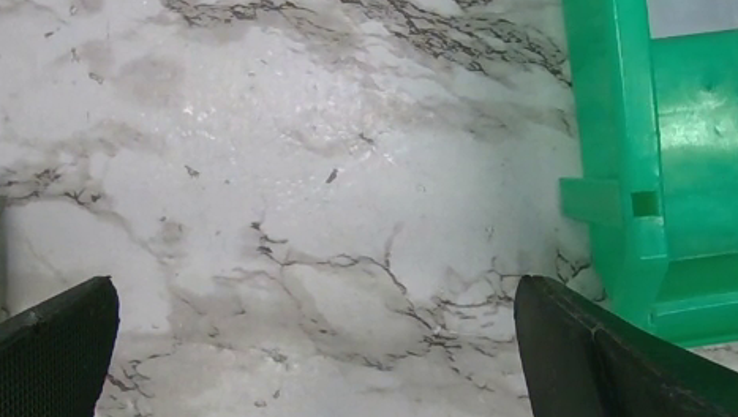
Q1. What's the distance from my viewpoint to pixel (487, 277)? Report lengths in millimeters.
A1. 267 mm.

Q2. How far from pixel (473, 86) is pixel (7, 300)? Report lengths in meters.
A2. 0.21 m.

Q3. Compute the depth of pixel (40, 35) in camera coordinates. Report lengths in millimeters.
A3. 268 mm.

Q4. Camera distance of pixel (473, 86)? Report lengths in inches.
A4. 10 in.

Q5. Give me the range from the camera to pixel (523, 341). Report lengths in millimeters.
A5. 147 mm.

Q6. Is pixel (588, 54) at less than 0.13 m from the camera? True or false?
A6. False.

